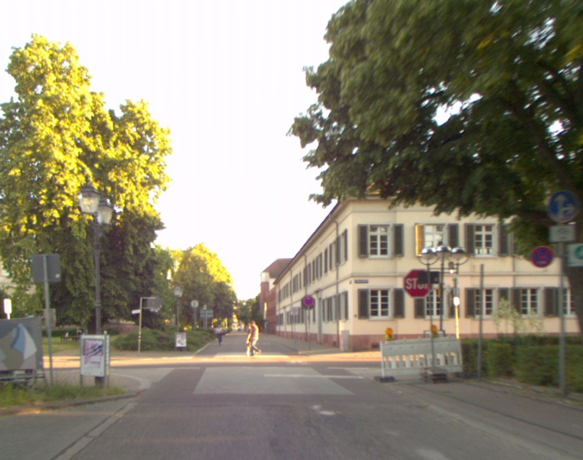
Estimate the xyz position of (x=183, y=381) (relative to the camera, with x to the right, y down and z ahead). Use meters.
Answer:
(-3.21, 4.37, 13.64)

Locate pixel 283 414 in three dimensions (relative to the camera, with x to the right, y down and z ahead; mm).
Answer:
(-176, 3427, 8822)

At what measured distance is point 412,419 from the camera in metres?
8.80

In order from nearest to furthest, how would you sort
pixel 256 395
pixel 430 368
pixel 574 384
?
pixel 574 384 < pixel 256 395 < pixel 430 368

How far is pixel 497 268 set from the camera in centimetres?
2841

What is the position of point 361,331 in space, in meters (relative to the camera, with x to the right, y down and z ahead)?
(3.65, 5.53, 26.86)

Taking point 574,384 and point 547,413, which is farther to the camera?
point 574,384

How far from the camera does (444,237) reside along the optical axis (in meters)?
28.4

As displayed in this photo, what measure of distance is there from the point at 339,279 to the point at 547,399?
68.1 feet

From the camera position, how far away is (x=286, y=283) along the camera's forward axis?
2540 inches

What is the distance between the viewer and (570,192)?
426 inches

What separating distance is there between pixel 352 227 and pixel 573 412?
19706 mm

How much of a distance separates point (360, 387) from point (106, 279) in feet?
85.6

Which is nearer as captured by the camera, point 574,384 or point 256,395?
point 574,384

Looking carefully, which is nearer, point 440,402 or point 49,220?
point 440,402

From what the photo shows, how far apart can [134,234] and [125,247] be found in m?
2.52

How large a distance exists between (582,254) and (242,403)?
275 inches

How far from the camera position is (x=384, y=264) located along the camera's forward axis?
27.7 metres

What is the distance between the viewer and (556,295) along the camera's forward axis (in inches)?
1121

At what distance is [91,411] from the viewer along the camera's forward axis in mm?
8540

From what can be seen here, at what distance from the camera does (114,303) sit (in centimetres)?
3415

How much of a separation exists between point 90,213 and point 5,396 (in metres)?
4.07

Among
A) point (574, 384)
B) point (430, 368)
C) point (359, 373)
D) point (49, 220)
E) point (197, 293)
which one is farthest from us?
point (197, 293)
